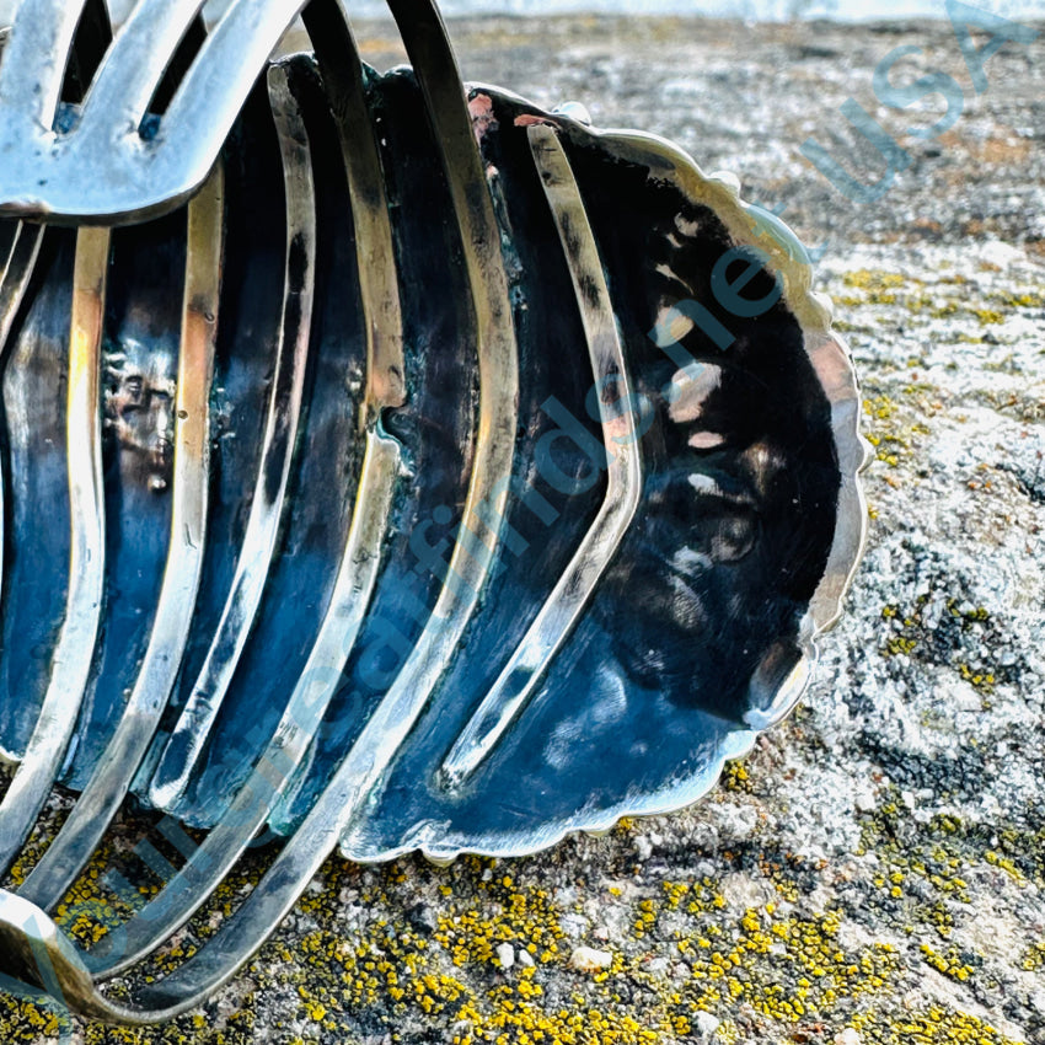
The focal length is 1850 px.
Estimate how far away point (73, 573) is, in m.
0.111
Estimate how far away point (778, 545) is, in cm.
10.6
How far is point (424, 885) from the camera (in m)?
0.101
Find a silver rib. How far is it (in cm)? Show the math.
Pixel: (360, 529)
Edges: (132, 964), (338, 12)
Apparent size = √((338 - 132)² + (964 - 12)²) = 974 px
True size ≈ 5.8 cm
Depth = focal length · true size / apparent size = 1850 · 5.8 / 974 = 11.0 cm
